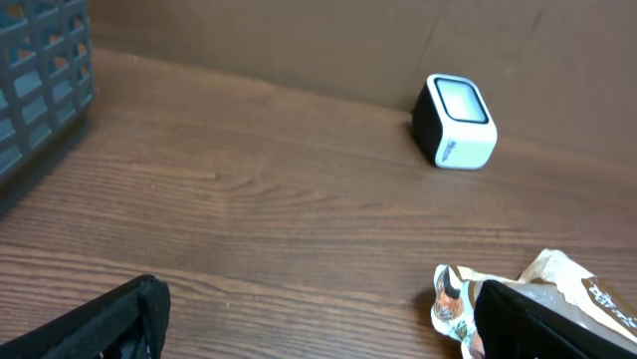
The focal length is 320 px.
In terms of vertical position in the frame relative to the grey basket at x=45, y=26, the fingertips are further down.
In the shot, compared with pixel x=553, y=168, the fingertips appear lower.
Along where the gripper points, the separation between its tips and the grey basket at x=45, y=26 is 19.0 cm.
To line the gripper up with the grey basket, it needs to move 20.2 cm to the left.
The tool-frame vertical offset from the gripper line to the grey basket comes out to 7.0 cm up.
